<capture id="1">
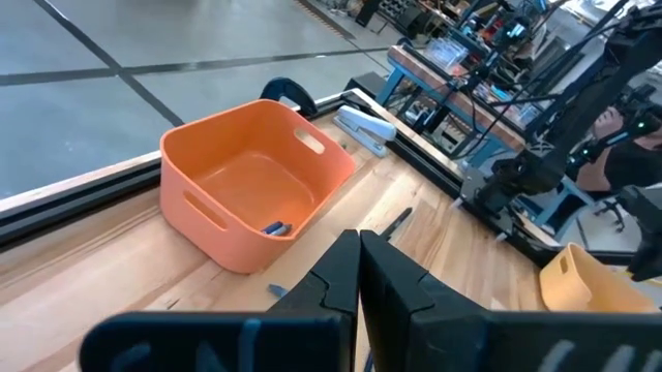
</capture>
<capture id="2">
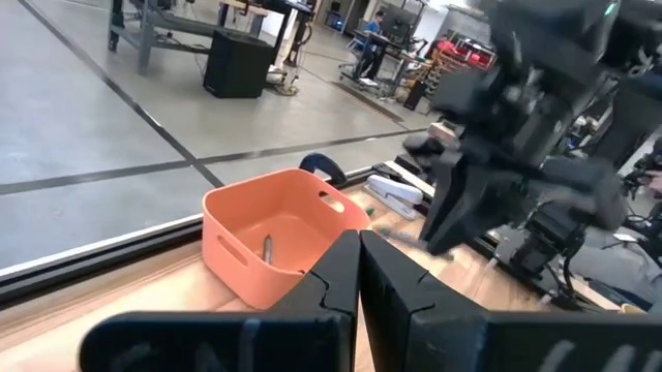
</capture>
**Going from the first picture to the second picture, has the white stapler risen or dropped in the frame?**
dropped

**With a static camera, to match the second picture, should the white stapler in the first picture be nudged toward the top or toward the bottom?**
toward the bottom

